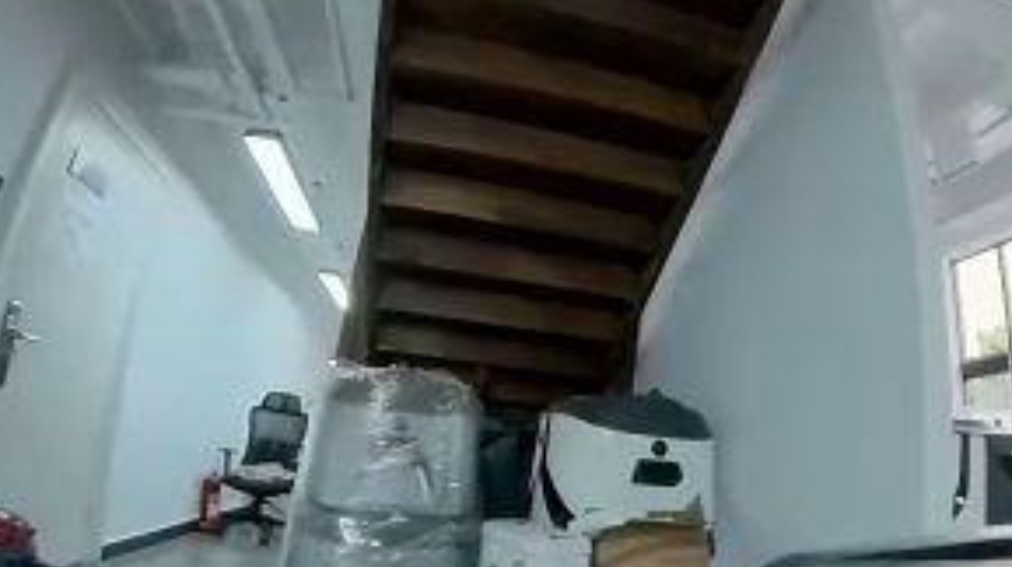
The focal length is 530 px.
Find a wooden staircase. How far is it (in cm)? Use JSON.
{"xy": [541, 92], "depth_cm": 176.7}
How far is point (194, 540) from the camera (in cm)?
310.9
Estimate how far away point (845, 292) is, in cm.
134.6
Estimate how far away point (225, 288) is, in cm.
347.1
